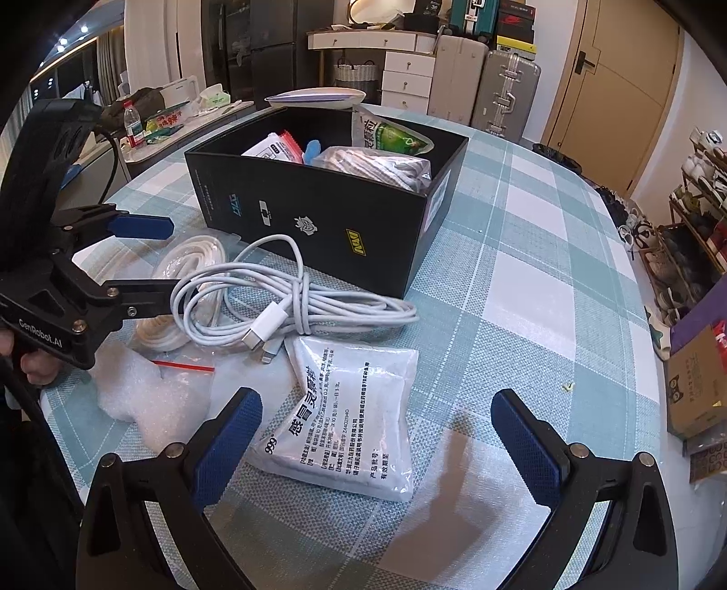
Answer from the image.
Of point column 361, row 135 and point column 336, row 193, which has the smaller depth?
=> Point column 336, row 193.
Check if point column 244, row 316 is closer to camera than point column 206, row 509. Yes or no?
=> No.
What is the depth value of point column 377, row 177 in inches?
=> 5.0in.
